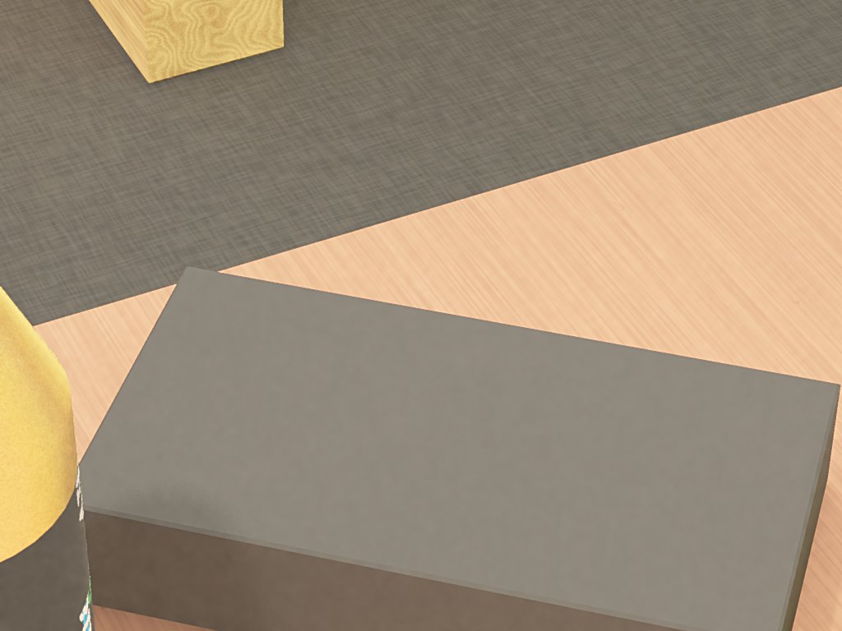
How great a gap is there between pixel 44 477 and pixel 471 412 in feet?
0.516

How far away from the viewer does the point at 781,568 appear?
0.591 metres

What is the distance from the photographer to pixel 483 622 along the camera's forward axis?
0.592m

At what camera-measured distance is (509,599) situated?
586 millimetres

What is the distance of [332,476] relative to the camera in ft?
2.007

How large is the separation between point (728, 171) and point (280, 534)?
211mm

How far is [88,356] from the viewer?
0.691 m

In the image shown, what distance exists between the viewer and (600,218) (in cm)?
73.5

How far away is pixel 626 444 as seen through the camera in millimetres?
620

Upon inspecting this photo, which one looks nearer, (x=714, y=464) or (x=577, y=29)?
(x=714, y=464)

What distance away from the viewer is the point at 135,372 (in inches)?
25.13

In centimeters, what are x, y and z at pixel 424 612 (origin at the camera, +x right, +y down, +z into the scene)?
(0.1, 6.4, 59.5)

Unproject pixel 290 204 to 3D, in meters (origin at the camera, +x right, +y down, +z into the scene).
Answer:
(-0.092, -0.079, 1.947)

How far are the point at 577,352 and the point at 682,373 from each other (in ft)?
0.082

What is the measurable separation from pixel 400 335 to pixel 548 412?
43 millimetres

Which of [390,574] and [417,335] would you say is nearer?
[390,574]

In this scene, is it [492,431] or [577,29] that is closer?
[492,431]
